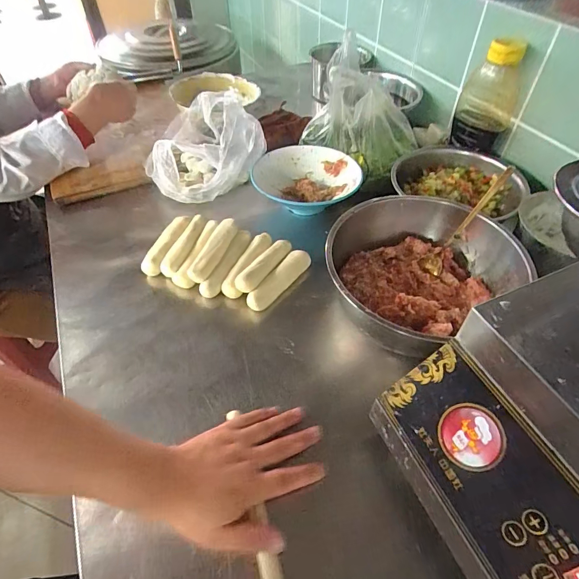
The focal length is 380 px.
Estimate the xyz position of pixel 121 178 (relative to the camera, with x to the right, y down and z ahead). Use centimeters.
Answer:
(-33.2, -22.1, 75.0)

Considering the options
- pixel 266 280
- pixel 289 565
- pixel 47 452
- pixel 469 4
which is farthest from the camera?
pixel 469 4

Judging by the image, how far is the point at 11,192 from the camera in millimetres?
706

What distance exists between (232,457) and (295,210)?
1.449ft

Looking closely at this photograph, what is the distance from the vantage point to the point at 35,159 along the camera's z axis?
0.715 m

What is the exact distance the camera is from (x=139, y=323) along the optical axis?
561mm

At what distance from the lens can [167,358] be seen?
517 mm

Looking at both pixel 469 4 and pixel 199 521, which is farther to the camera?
pixel 469 4

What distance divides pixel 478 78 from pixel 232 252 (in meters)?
0.552

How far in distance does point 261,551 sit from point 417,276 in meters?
0.407

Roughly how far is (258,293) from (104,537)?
0.333 meters

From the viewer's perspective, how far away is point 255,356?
51.8 cm

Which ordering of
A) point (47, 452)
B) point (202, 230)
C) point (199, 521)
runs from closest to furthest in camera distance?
point (47, 452) < point (199, 521) < point (202, 230)

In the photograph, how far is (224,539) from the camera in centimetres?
35.4

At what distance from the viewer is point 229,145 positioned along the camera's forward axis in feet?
2.292

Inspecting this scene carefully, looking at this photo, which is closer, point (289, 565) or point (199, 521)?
point (199, 521)

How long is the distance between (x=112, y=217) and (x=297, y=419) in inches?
21.03

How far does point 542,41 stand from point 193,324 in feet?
2.389

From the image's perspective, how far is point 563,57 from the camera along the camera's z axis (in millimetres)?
635

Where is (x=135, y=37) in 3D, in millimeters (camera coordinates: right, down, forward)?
(-509, -833, 1251)

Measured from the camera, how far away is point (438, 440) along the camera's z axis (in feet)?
1.113

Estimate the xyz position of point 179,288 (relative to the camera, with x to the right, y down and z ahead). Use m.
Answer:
(-0.173, -0.002, 0.595)

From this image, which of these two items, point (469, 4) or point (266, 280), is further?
point (469, 4)
